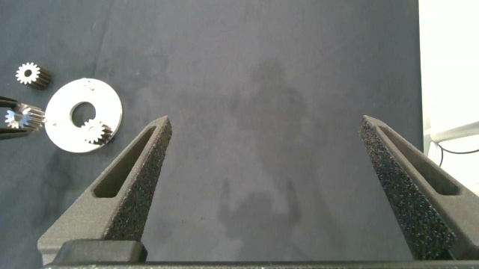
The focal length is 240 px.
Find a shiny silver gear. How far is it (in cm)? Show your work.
Pixel: (25, 118)
Edge pixels: (24, 128), (27, 105)
Span in pixels = sqrt((27 - 24)^2 + (128 - 105)^2) = 23 px
Actual span ≈ 3.5 cm
Depth = focal length * actual span / span in pixels = 240 * 3.5 / 23 = 36.5 cm
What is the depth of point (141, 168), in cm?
9.0
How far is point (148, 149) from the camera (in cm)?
10.0
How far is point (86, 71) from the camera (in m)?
0.460
